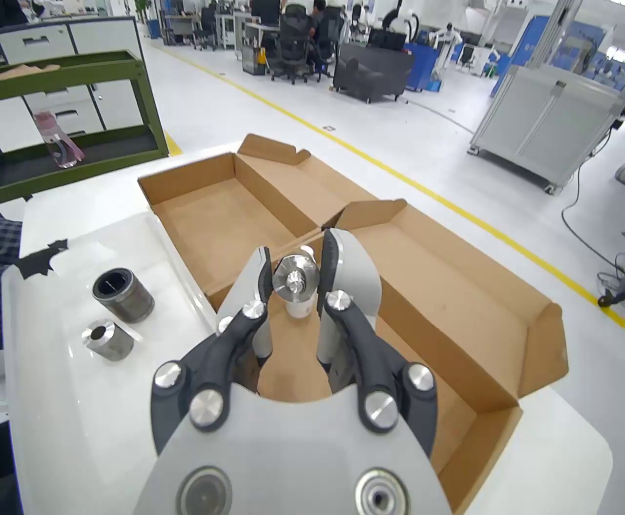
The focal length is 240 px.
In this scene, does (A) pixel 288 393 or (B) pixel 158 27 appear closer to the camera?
(A) pixel 288 393

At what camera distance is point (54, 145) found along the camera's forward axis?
83.6 centimetres

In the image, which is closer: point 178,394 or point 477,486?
point 178,394

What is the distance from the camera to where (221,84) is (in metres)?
3.085

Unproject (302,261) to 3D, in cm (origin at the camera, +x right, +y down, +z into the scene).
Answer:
(-0.2, 0.7, 12.1)

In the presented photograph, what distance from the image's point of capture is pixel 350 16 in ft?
10.408

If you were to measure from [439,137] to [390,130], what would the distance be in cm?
52.4

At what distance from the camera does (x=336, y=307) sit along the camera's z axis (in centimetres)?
8.8

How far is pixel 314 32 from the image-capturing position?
3258mm

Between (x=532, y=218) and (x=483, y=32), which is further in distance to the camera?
(x=483, y=32)

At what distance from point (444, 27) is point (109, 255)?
596.9 centimetres

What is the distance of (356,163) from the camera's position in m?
1.854

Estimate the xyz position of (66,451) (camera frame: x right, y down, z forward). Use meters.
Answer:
(-0.260, 0.222, 0.219)

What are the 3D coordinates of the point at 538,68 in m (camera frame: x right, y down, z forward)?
(1.830, -1.409, 1.591)

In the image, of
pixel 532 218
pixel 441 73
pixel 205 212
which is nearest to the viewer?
pixel 205 212

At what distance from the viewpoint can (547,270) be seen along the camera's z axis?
3.982 ft

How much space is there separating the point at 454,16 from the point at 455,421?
5.979m

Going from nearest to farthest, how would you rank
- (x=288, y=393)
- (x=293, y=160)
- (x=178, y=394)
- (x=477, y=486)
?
(x=178, y=394) → (x=477, y=486) → (x=288, y=393) → (x=293, y=160)

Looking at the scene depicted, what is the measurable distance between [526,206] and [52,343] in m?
2.441

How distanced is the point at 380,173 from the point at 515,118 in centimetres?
124.5

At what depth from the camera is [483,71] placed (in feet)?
15.540

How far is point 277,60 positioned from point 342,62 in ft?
3.366

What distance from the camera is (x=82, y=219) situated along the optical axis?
1.487 feet
